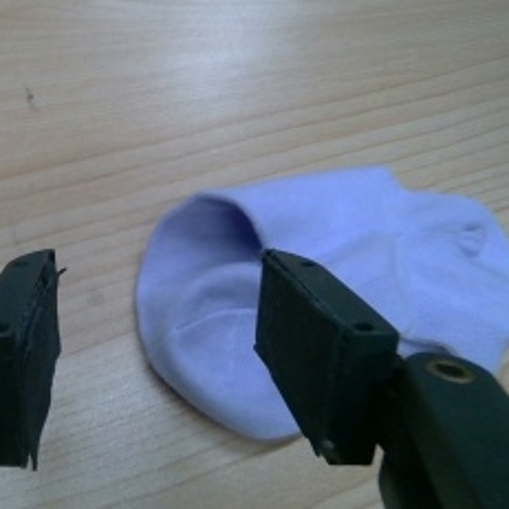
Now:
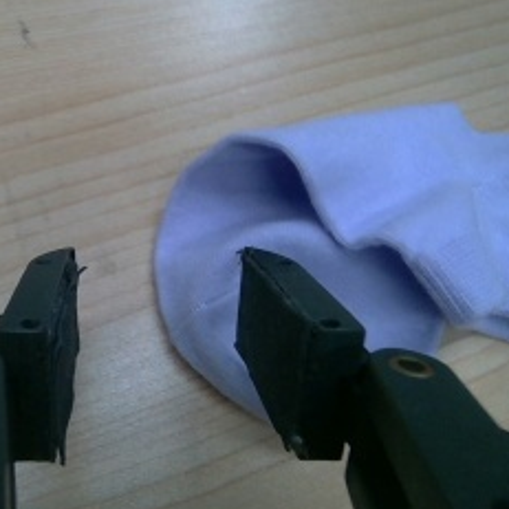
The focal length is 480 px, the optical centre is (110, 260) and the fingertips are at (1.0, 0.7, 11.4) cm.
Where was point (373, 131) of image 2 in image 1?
[316, 189]
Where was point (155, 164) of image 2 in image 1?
[138, 212]
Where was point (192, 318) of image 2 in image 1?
[166, 341]
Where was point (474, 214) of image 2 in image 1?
[393, 259]
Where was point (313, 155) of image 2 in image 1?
[265, 209]
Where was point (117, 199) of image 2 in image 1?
[106, 241]
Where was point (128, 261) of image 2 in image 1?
[114, 293]
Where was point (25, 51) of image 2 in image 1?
[30, 114]
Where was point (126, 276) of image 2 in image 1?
[112, 306]
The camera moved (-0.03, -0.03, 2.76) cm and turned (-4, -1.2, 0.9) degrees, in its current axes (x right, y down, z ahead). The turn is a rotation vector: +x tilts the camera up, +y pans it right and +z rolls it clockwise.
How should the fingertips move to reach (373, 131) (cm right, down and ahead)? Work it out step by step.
Same point in image 1: (316, 189)
Lens distortion: small
Corrected for the turn = (316, 189) rotated by (4, 1.2, -0.9) degrees = (329, 150)
Disparity in x = 329 − 373 = -44 px
Pixels from centre = 329 − 110 = 219 px
Depth = (focal length × move right − pixels from centre × move ahead) ÷ disparity = (480 × (-0.03) − 219 × 2.76) ÷ (-44) = (-14.4 − 604.44) ÷ (-44) = -618.84 ÷ (-44) = 14.1 cm
Right of the camera = (x − centre x) × depth ÷ focal length = (373 − 110) × 14.1 ÷ 480 = 7.7 cm
Down from the camera = (y − centre y) × depth ÷ focal length = (131 − 260) × 14.1 ÷ 480 = -3.8 cm
From the fingertips = (right, down, depth) − fingertips = (7.7, -3.8, 14.1) − (1.0, 0.7, 11.4) = (6.7, -4.5, 2.7) cm
Would closing now pinch that exact spot? no
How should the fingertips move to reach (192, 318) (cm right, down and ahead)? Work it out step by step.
Same point in image 1: (166, 341)
Lens distortion: small, but the parallax is too slight for a reliable depth
Depth ≈ 11.3 cm
Right of the camera = (x − centre x) × depth ÷ focal length = (192 − 110) × 11.3 ÷ 480 = 1.9 cm
Down from the camera = (y − centre y) × depth ÷ focal length = (318 − 260) × 11.3 ÷ 480 = 1.4 cm
From the fingertips = (right, down, depth) − fingertips = (1.9, 1.4, 11.3) − (1.0, 0.7, 11.4) = (0.9, 0.7, -0.1) cm
Would closing now pinch that exact spot? yes
